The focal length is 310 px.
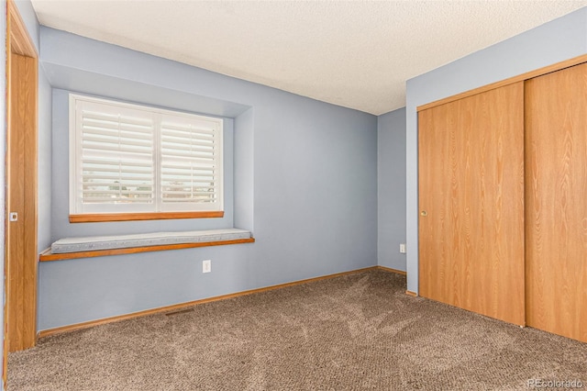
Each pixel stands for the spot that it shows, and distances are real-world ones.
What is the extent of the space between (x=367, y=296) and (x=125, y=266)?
7.50 feet

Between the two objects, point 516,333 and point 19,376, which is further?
point 516,333

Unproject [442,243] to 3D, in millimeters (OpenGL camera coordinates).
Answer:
(1419, -458, -2904)

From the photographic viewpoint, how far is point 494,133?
8.25 feet

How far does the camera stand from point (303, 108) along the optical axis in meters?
3.69

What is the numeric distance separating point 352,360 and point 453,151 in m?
2.02

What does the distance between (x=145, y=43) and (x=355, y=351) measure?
2801mm

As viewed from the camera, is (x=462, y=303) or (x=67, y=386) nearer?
(x=67, y=386)

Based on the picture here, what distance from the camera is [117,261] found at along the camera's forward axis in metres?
2.54

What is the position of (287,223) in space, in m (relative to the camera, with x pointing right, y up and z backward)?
(-0.07, -0.33, -3.56)

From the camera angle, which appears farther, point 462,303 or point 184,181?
point 184,181

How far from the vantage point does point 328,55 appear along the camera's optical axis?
8.79 ft

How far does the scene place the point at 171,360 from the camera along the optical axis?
1913mm

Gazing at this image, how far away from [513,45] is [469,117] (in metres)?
0.60

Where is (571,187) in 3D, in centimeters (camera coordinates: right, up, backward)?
(193, 5, -211)

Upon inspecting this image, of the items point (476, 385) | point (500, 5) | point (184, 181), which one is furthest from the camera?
point (184, 181)

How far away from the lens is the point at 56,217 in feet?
8.64

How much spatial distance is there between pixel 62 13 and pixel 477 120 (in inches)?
128

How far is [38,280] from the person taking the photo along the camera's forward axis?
2.19 meters

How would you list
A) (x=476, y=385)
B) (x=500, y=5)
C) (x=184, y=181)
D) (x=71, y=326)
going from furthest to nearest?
(x=184, y=181) > (x=71, y=326) > (x=500, y=5) > (x=476, y=385)

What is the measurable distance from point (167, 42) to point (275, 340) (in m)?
2.44

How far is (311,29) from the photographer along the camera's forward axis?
226cm

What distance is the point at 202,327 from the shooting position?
7.88 ft
